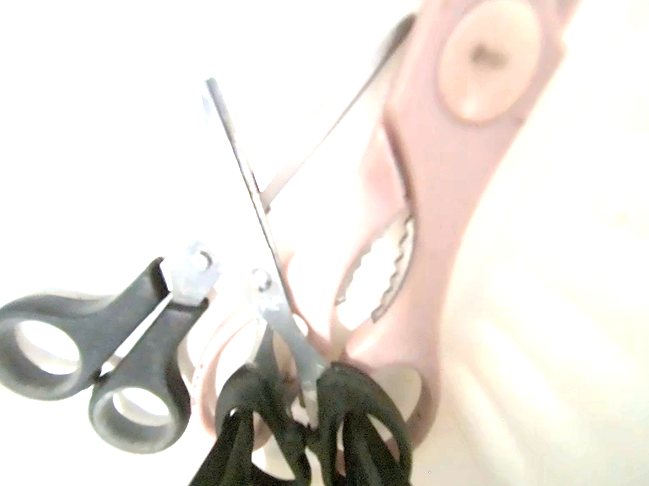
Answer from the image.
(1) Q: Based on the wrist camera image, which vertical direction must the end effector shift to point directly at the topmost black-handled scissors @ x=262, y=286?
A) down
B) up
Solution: B)
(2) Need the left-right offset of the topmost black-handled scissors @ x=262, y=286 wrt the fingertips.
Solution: left: 10 mm
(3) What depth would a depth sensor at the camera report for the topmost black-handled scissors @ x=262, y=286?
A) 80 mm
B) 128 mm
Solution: A)
